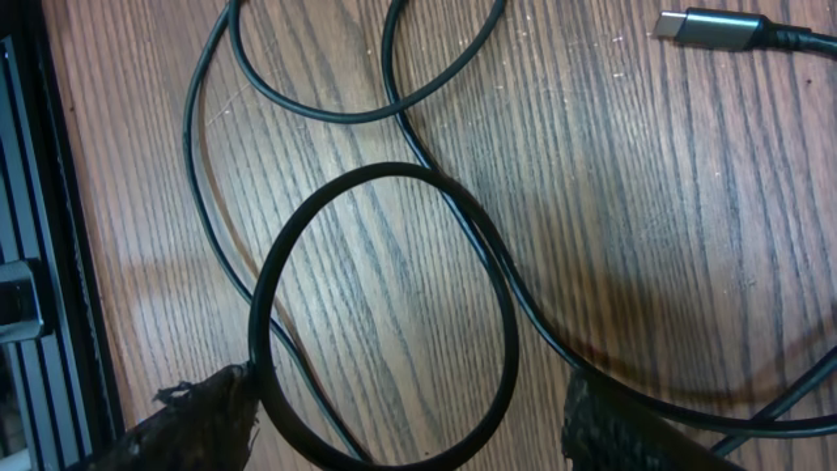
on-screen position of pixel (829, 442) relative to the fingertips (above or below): Below.
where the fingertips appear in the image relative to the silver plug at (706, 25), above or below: Below.
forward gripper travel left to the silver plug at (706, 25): 8 cm.
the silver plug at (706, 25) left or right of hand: Right.
